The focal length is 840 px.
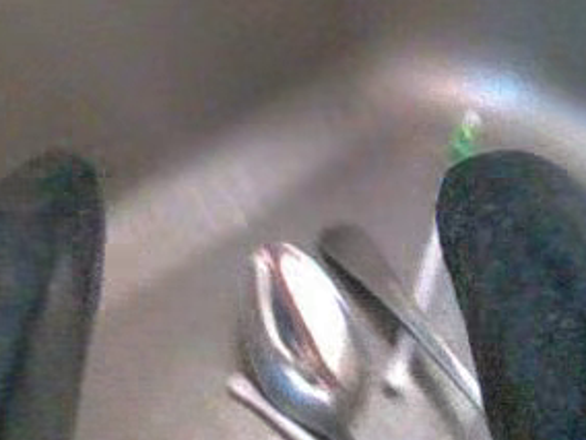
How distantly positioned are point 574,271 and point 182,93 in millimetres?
242

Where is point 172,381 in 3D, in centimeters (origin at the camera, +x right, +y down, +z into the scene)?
(-4.1, 5.4, 28.6)

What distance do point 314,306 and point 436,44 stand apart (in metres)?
0.140

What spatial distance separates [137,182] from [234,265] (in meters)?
0.049

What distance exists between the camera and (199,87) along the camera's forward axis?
0.307 meters

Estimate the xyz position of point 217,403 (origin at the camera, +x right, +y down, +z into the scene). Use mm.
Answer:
(-26, 61, 282)

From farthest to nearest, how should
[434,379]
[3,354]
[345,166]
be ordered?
1. [345,166]
2. [434,379]
3. [3,354]

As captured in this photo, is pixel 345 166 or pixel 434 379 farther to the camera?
pixel 345 166

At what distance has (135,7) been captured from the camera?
0.861 feet

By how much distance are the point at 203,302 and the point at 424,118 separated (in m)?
0.136

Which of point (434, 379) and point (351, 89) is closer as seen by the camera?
point (434, 379)

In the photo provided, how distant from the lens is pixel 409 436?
282mm

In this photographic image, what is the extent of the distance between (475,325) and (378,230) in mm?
249

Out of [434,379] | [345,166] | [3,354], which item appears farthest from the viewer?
[345,166]

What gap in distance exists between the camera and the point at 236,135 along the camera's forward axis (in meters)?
0.334

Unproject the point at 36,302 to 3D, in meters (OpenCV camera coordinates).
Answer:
(-0.021, 0.007, 0.068)

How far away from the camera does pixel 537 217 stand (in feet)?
0.273

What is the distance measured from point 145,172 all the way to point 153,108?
2.6cm

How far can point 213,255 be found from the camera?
12.62 inches

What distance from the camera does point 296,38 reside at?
0.333 metres

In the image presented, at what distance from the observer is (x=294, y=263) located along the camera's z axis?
0.308m

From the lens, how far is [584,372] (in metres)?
0.070
